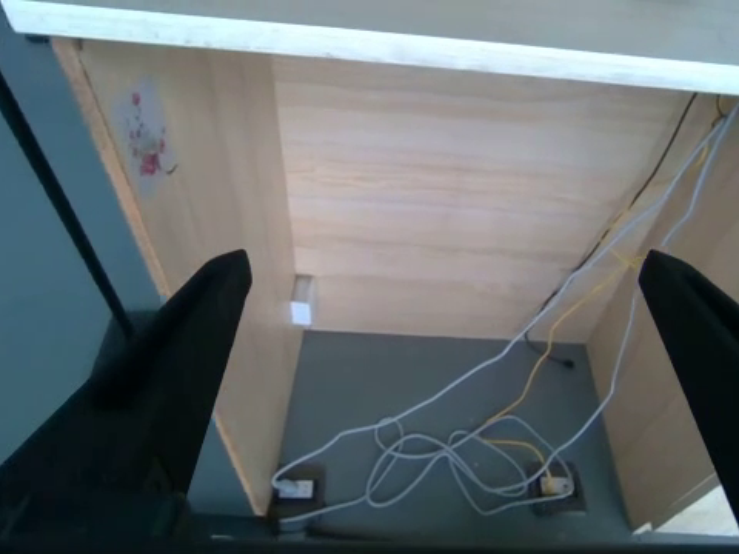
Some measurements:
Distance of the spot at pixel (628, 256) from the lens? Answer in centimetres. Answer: 110.6cm.
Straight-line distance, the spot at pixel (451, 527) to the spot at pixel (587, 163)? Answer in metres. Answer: 0.788m.
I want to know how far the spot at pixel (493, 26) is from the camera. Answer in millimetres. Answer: 286mm.
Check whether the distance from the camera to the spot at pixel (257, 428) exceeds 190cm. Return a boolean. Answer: False
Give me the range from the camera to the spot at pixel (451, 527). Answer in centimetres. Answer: 108.2cm.
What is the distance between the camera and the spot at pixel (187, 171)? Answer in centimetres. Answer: 56.7cm.
